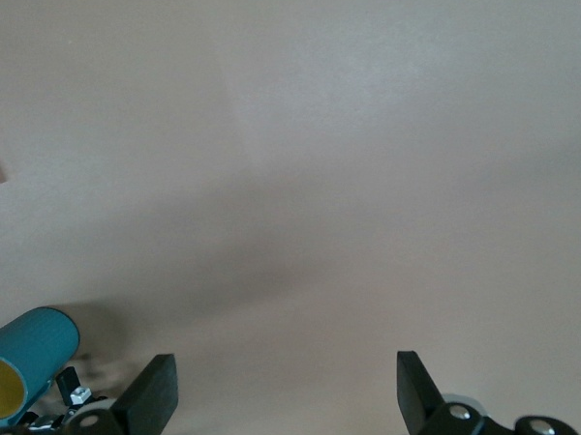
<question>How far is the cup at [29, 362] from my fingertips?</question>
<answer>365 millimeters</answer>
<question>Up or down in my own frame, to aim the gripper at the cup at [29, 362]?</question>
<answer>down</answer>
